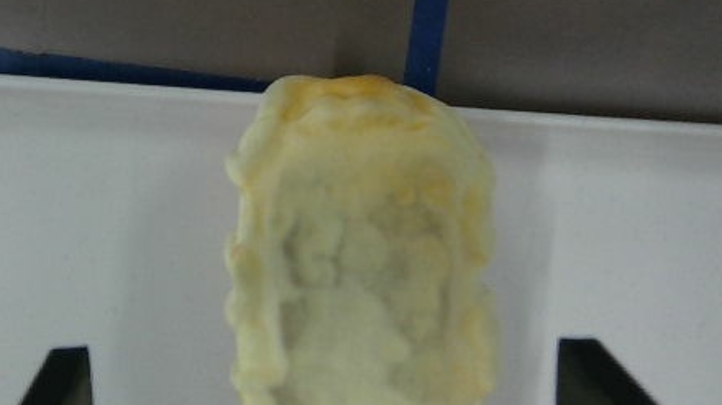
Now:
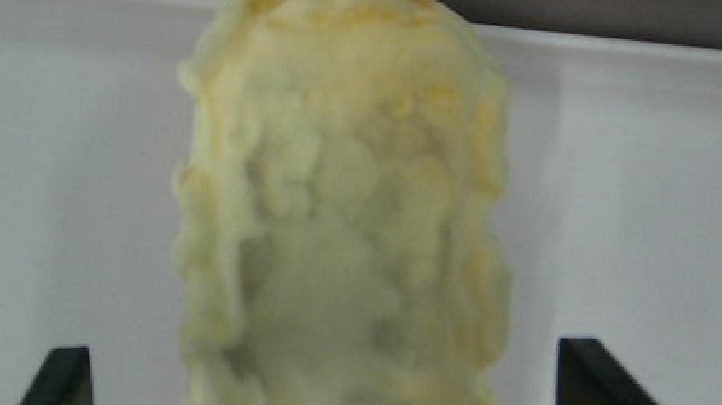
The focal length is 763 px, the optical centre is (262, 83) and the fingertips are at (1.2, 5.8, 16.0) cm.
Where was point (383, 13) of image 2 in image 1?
[389, 120]
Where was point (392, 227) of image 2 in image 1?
[401, 290]
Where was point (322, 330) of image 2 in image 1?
[347, 372]
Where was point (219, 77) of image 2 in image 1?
[259, 175]
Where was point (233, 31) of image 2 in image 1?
[269, 137]
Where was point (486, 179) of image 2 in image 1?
[475, 251]
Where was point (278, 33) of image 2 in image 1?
[305, 139]
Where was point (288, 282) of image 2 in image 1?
[319, 334]
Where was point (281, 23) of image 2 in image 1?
[307, 131]
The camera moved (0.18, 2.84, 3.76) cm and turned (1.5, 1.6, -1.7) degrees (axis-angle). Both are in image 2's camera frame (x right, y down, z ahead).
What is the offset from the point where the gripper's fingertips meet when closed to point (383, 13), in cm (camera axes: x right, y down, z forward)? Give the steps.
In image 1: (389, 120)
Lens distortion: small
With the camera's turn undone = (389, 120) rotated by (-1.5, -1.6, 1.7) degrees = (366, 143)
Shift in y = 143 - 13 = 130 px
Pixels from centre = 143 - 83 = 60 px
Depth = (focal length * move down - pixels from centre * move ahead) / shift = (763 * 2.84 - 60 * 3.76) / 130 = (2166.92 - 225.6) / 130 = 1941.32 / 130 = 14.9 cm
Right of the camera = (x - centre x) * depth / focal length = (383 - 262) * 14.9 / 763 = 2.4 cm
Down from the camera = (y - centre y) * depth / focal length = (13 - 83) * 14.9 / 763 = -1.4 cm
Offset = (right, down, depth) - fingertips = (2.4, -1.4, 14.9) - (1.2, 5.8, 16.0) = (1.2, -7.2, -1.1) cm
Between the fingers? no
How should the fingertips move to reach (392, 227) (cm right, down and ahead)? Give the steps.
In image 1: (401, 290)
Lens distortion: small
With the camera's turn undone = (401, 290) rotated by (-1.5, -1.6, 1.7) degrees = (374, 314)
Shift in y = 314 - 227 = 87 px
Pixels from centre = 314 - 83 = 231 px
Depth = (focal length * move down - pixels from centre * move ahead) / shift = (763 * 2.84 - 231 * 3.76) / 87 = (2166.92 - 868.56) / 87 = 1298.36 / 87 = 14.9 cm
Right of the camera = (x - centre x) * depth / focal length = (392 - 262) * 14.9 / 763 = 2.5 cm
Down from the camera = (y - centre y) * depth / focal length = (227 - 83) * 14.9 / 763 = 2.8 cm
Offset = (right, down, depth) - fingertips = (2.5, 2.8, 14.9) - (1.2, 5.8, 16.0) = (1.3, -3.0, -1.1) cm
Between the fingers? no
